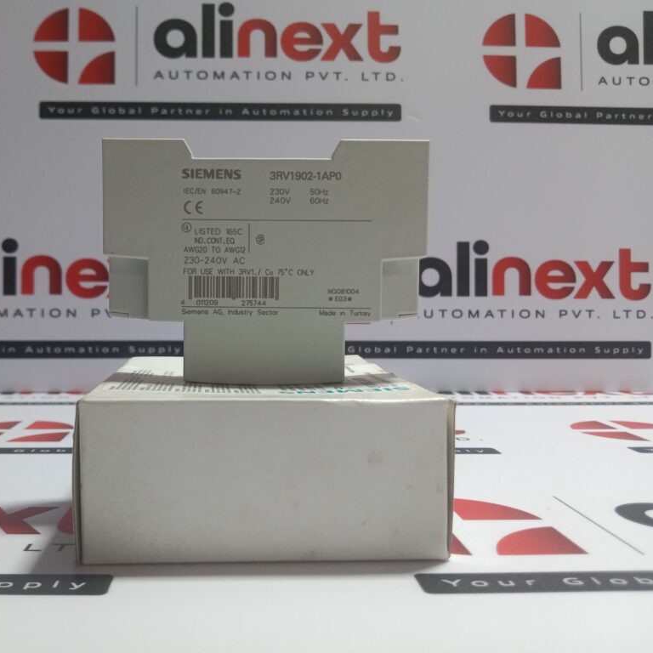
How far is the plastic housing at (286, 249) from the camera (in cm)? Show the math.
Endpoints: (102, 249), (426, 249)
True span ≈ 9.4 cm
Span in the image = 426 − 102 = 324 px
Focal length ≈ 680 px
Depth = focal length × true span / span in the image = 680 × 9.4 / 324 = 19.7 cm
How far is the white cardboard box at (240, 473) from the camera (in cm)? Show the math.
Endpoints: (73, 459), (453, 459)
True span ≈ 11.9 cm
Span in the image = 453 − 73 = 380 px
Depth = focal length × true span / span in the image = 680 × 11.9 / 380 = 21.3 cm
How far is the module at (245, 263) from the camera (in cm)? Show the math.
Endpoints: (103, 252), (426, 252)
True span ≈ 9.4 cm
Span in the image = 426 − 103 = 323 px
Depth = focal length × true span / span in the image = 680 × 9.4 / 323 = 19.8 cm
